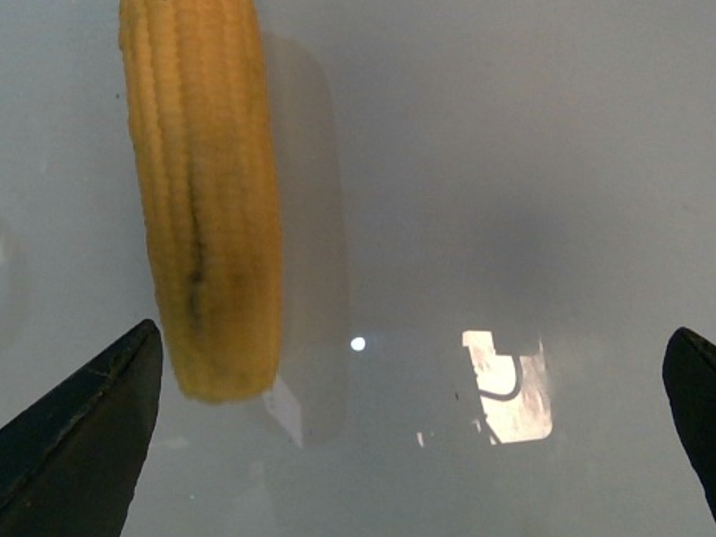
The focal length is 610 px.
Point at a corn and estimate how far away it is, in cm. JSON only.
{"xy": [189, 32], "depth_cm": 19.8}
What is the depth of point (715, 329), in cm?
23.7
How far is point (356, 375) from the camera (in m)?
0.24
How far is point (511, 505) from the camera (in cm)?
23.9
